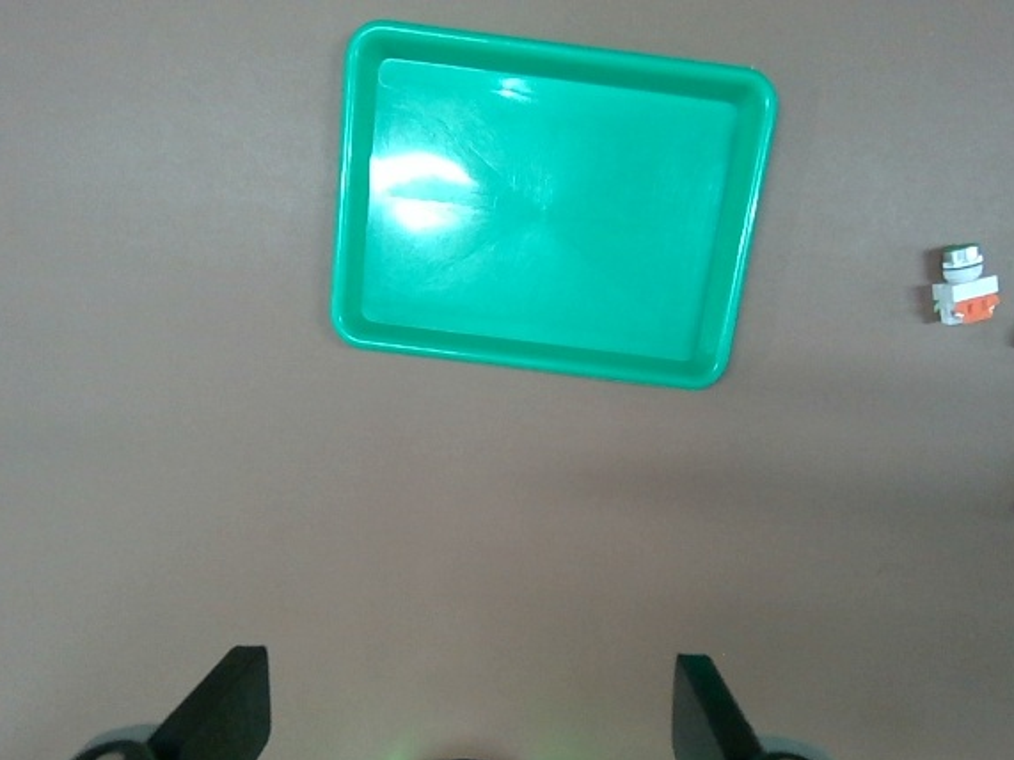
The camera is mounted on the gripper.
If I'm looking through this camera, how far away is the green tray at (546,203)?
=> About 57.5 centimetres.
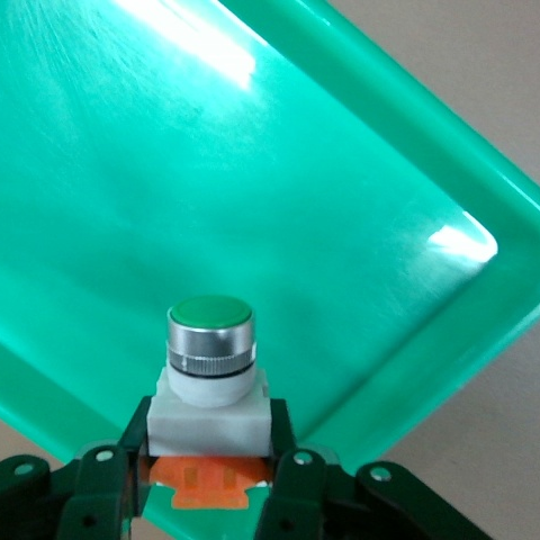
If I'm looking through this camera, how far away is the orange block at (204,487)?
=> About 13.1 centimetres.
